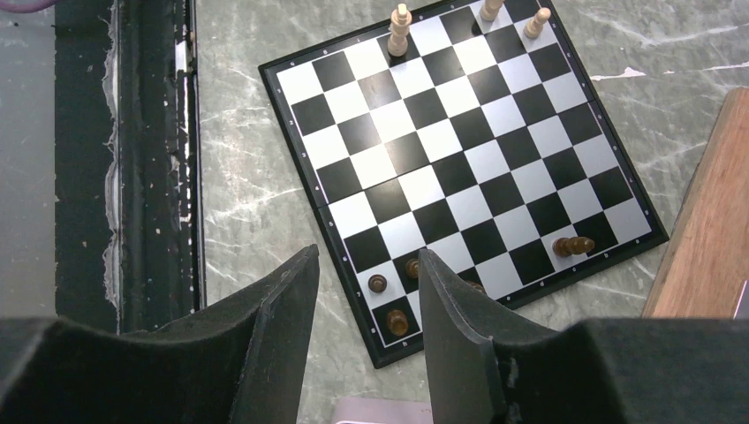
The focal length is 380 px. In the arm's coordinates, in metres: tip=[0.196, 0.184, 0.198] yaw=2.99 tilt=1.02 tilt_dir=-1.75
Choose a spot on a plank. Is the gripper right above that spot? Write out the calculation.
Plank: at (703, 273)
Spot straight below the gripper: (368, 264)
Offset right in the picture ≈ 0.295 m
Offset up in the picture ≈ -0.010 m
Picture right, in the arm's axes = (cos(yaw), sin(yaw)) = (cos(2.99), sin(2.99)) = (-0.989, 0.151)
Picture up, in the arm's axes = (-sin(yaw), cos(yaw)) = (-0.151, -0.989)
Move = offset right · picture right + offset up · picture up = 0.295 · (-0.989, 0.151) + (-0.010) · (-0.151, -0.989) = (-0.290, 0.054) m
Goal = tip + move = (0.196, 0.184) + (-0.290, 0.054) = (-0.094, 0.238) m
Distance to move = √((-0.290)² + 0.054²) = 0.295 m
Lined up (within 0.02 m)? 0.295 ≥ 0.02, so no
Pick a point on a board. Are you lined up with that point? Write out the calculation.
Board: at (458, 155)
Spot straight below the gripper: (368, 264)
Offset right in the picture ≈ 0.080 m
Offset up in the picture ≈ 0.095 m
Picture right, in the arm's axes = (cos(yaw), sin(yaw)) = (cos(2.99), sin(2.99)) = (-0.989, 0.151)
Picture up, in the arm's axes = (-sin(yaw), cos(yaw)) = (-0.151, -0.989)
Move = offset right · picture right + offset up · picture up = 0.080 · (-0.989, 0.151) + 0.095 · (-0.151, -0.989) = (-0.093, -0.082) m
Goal = tip + move = (0.196, 0.184) + (-0.093, -0.082) = (0.103, 0.102) m
Distance to move = √((-0.093)² + (-0.082)²) = 0.124 m
Lined up (within 0.02 m)? 0.124 ≥ 0.02, so no
